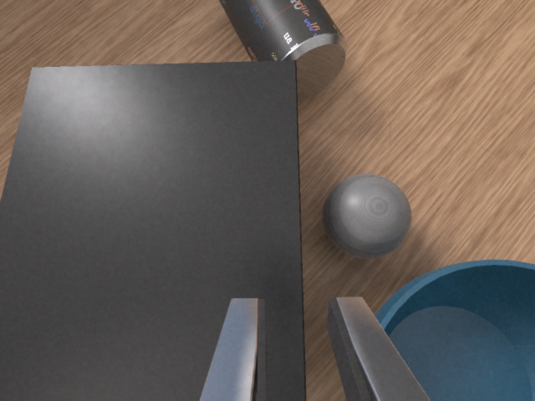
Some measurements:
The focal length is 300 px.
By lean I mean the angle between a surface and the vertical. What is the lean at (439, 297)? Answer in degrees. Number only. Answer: 42
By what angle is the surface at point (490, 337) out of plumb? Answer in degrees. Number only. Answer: 90
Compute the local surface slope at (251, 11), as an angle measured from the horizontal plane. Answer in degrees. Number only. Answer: 45
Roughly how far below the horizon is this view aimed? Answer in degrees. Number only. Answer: 75
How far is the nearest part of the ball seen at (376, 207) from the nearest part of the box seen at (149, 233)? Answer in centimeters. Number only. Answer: 1.8
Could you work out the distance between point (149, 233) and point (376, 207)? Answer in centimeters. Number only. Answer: 12.6
